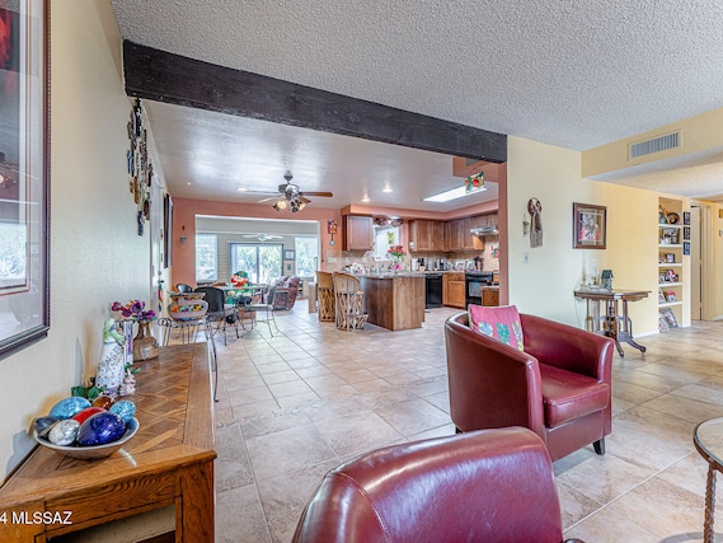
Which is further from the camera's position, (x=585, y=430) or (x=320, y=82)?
(x=320, y=82)

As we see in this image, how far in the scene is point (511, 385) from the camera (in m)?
1.66

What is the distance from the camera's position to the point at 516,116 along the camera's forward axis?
3.16 m

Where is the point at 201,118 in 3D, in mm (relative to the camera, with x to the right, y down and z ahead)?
(-1481, -1412, 3175)

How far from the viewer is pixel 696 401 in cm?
262

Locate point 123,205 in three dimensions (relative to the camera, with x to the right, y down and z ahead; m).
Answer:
(-1.34, -0.37, 1.94)

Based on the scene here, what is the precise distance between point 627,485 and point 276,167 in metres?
4.61

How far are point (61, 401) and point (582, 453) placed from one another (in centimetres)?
249

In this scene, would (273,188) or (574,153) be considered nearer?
(574,153)

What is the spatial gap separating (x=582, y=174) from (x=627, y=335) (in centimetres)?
200

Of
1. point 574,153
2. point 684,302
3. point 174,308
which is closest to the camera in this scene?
point 174,308

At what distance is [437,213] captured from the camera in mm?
8452

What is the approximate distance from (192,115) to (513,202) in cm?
329

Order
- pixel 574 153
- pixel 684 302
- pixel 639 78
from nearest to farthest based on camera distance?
1. pixel 639 78
2. pixel 574 153
3. pixel 684 302

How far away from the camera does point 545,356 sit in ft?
7.43

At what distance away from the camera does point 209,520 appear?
2.95ft

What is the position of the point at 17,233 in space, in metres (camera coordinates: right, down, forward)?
(-0.79, -0.09, 0.79)

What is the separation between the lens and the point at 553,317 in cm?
397

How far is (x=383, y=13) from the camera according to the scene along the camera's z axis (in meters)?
1.85

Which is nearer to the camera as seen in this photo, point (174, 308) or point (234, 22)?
point (234, 22)

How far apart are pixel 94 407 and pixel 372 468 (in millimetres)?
846

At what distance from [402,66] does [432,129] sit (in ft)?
3.01

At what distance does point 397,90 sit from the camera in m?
2.70
